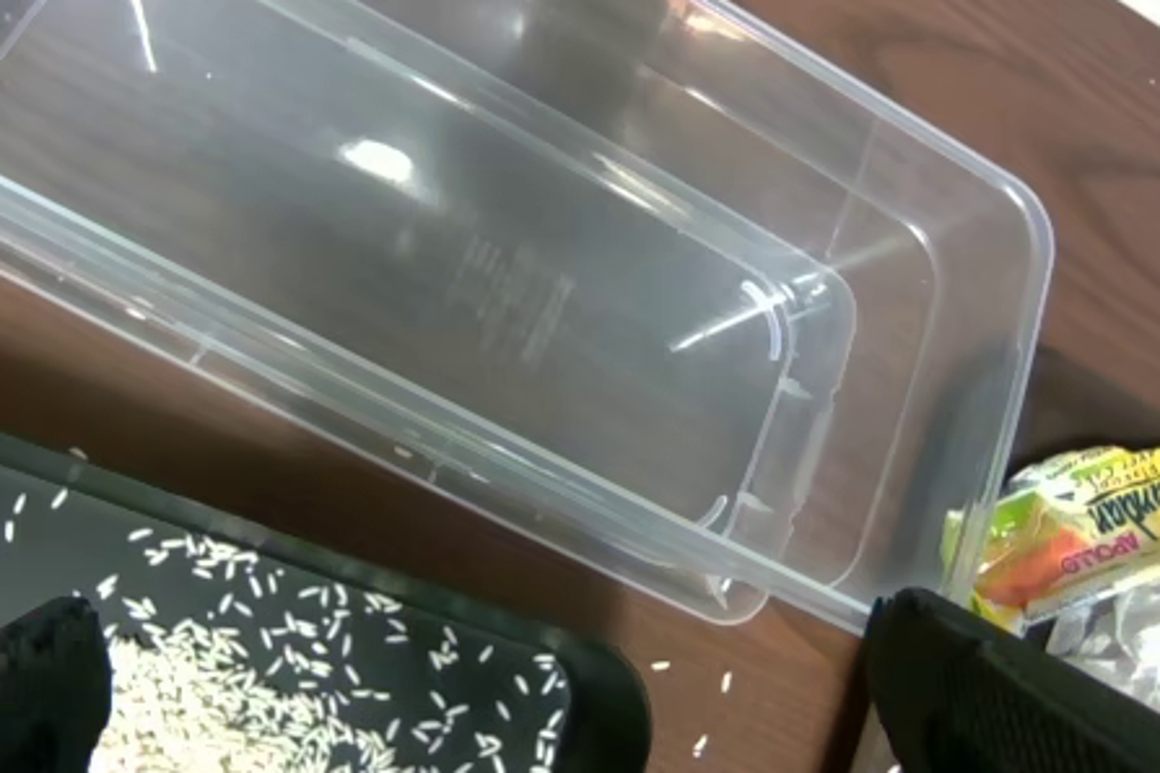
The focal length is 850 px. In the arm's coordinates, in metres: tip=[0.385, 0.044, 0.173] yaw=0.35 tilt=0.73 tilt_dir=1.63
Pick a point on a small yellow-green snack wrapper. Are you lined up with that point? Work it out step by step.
Small yellow-green snack wrapper: pixel (1114, 517)
Where the gripper would land if lowered straight down: (337, 581)
Gap right in the picture: about 0.293 m
Gap up in the picture: about 0.023 m
Picture right, in the arm's axes = (cos(yaw), sin(yaw)) = (cos(0.35), sin(0.35)) = (0.939, 0.343)
Picture up, in the arm's axes = (-sin(yaw), cos(yaw)) = (-0.343, 0.939)
Move = gap right * picture right + gap up * picture up = 0.293 * (0.939, 0.343) + 0.023 * (-0.343, 0.939) = (0.267, 0.122) m
Goal = tip + move = (0.385, 0.044) + (0.267, 0.122) = (0.652, 0.166) m
Distance to move = sqrt(0.267^2 + 0.122^2) = 0.294 m
Lined up (within 0.02 m)? 0.294 >= 0.02, so no
